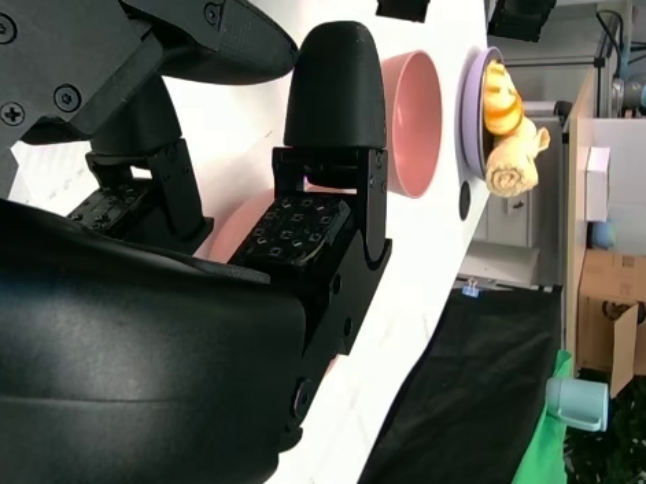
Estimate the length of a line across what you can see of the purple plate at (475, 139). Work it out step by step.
Physical span: about 15.5 cm
Edges: (470, 166), (483, 50)
Span in pixels = sqrt((483 - 470)^2 + (166 - 50)^2) = 117 px
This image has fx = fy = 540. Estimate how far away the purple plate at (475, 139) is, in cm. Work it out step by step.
Distance from the camera = focal length * physical span / span in pixels = 540 * 15.5 / 117 = 71.5 cm
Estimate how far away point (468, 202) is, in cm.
77.3
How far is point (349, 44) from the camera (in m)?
0.139
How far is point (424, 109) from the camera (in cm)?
49.0
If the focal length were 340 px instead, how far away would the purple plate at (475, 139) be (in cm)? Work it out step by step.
Distance from the camera = focal length * physical span / span in pixels = 340 * 15.5 / 117 = 45.0 cm
